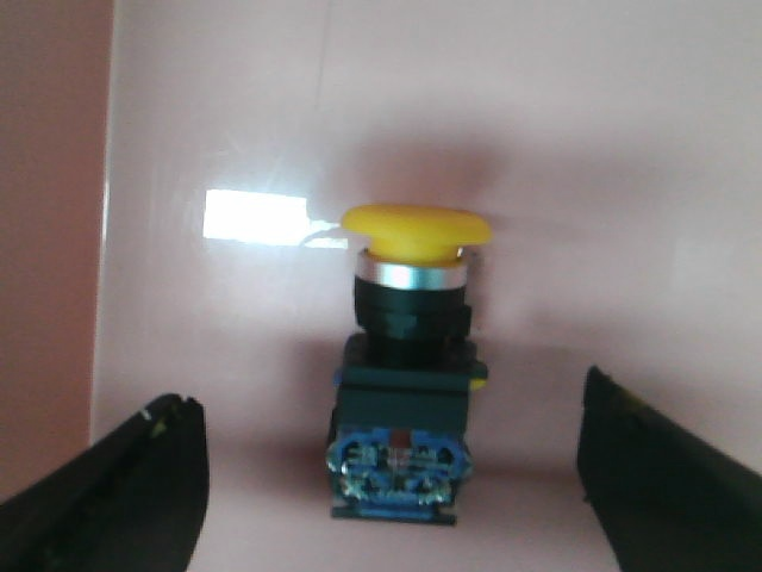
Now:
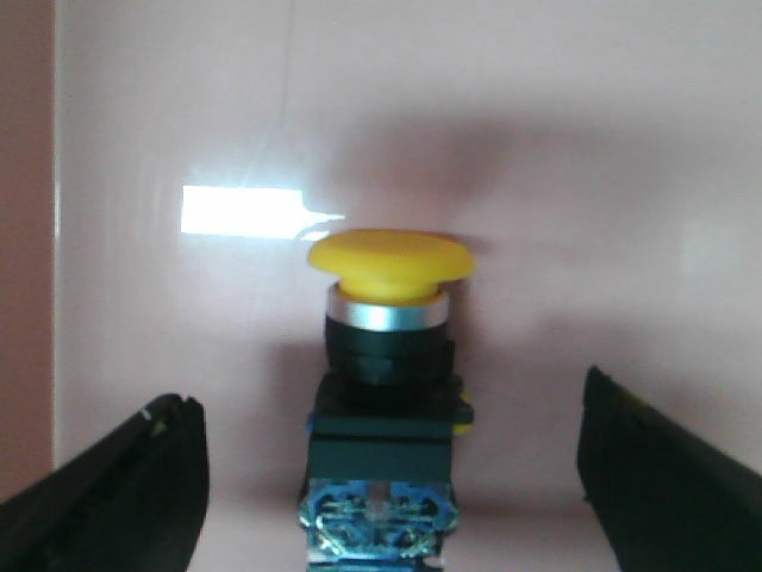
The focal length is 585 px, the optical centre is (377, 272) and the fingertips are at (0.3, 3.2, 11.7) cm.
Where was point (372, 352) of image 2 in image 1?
[398, 308]
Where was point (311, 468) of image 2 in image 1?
[339, 415]
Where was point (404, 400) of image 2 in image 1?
[425, 356]
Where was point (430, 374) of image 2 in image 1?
[449, 334]
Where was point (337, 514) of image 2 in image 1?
[361, 460]
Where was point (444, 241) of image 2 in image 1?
[465, 211]
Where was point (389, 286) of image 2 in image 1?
[415, 247]
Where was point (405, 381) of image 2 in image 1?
[427, 337]
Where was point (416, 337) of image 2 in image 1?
[438, 297]
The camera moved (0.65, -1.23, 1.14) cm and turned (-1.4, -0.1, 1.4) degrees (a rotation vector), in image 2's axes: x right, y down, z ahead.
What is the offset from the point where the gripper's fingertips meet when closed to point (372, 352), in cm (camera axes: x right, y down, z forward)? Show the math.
In image 1: (398, 308)
Lens distortion: small
Without the rotation = (398, 308) rotated by (1.4, 0.1, -1.4) degrees = (400, 293)
Disparity in y = 293 - 352 = -59 px
Pixels from centre = 293 - 272 = 21 px
Depth = (focal length * move down - pixels from centre * move ahead) / disparity = (585 * (-1.23) - 21 * 1.14) / (-59) = (-719.55 - 23.94) / (-59) = -743.49 / (-59) = 12.6 cm
Right of the camera = (x - centre x) * depth / focal length = (372 - 377) * 12.6 / 585 = -0.1 cm
Down from the camera = (y - centre y) * depth / focal length = (352 - 272) * 12.6 / 585 = 1.7 cm
From the fingertips = (right, down, depth) - fingertips = (-0.1, 1.7, 12.6) - (0.3, 3.2, 11.7) = (-0.4, -1.5, 0.9) cm
Would the fingertips close on that exact spot? maybe
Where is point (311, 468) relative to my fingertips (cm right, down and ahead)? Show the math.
In image 1: (339, 415)
Lens distortion: small
Without the rotation = (339, 415) rotated by (1.4, 0.1, -1.4) degrees = (344, 401)
Disparity in y = 401 - 468 = -67 px
Pixels from centre = 401 - 272 = 129 px
Depth = (focal length * move down - pixels from centre * move ahead) / disparity = (585 * (-1.23) - 129 * 1.14) / (-67) = (-719.55 - 147.06) / (-67) = -866.61 / (-67) = 12.9 cm
Right of the camera = (x - centre x) * depth / focal length = (311 - 377) * 12.9 / 585 = -1.5 cm
Down from the camera = (y - centre y) * depth / focal length = (468 - 272) * 12.9 / 585 = 4.3 cm
From the fingertips = (right, down, depth) - fingertips = (-1.5, 4.3, 12.9) - (0.3, 3.2, 11.7) = (-1.8, 1.1, 1.2) cm
Would the fingertips close on that exact spot? maybe
